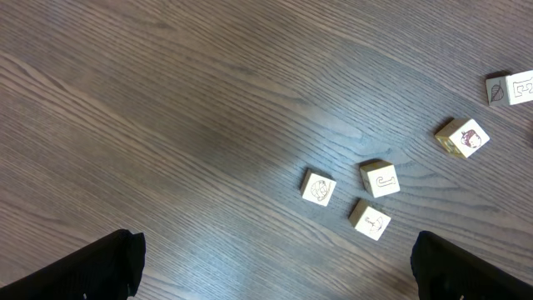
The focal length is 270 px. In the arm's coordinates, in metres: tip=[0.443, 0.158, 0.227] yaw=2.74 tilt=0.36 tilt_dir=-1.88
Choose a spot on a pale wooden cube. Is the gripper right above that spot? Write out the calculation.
Pale wooden cube: at (510, 88)
Going straight down, the gripper lands at: (273, 160)
Gap right in the image ≈ 0.239 m
Gap up in the image ≈ 0.081 m
Image right, in the arm's axes = (cos(yaw), sin(yaw)) = (cos(2.74), sin(2.74)) = (-0.920, 0.391)
Image up, in the arm's axes = (-sin(yaw), cos(yaw)) = (-0.391, -0.920)
Move = gap right · image right + gap up · image up = 0.239 · (-0.920, 0.391) + 0.081 · (-0.391, -0.920) = (-0.252, 0.019) m
Goal = tip + move = (0.443, 0.158) + (-0.252, 0.019) = (0.191, 0.177) m
Distance to move = √((-0.252)² + 0.019²) = 0.253 m
Lined up (within 0.02 m)? 0.253 ≥ 0.02, so no
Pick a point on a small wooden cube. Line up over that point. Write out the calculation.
Small wooden cube: at (369, 220)
Going straight down, the gripper lands at: (273, 160)
Gap right in the image ≈ 0.106 m
Gap up in the image ≈ -0.061 m
Image right, in the arm's axes = (cos(yaw), sin(yaw)) = (cos(2.74), sin(2.74)) = (-0.920, 0.391)
Image up, in the arm's axes = (-sin(yaw), cos(yaw)) = (-0.391, -0.920)
Move = gap right · image right + gap up · image up = 0.106 · (-0.920, 0.391) + (-0.061) · (-0.391, -0.920) = (-0.074, 0.098) m
Goal = tip + move = (0.443, 0.158) + (-0.074, 0.098) = (0.369, 0.256) m
Distance to move = √((-0.074)² + 0.098²) = 0.123 m
Already lined up (within 0.02 m)? 0.123 ≥ 0.02, so no
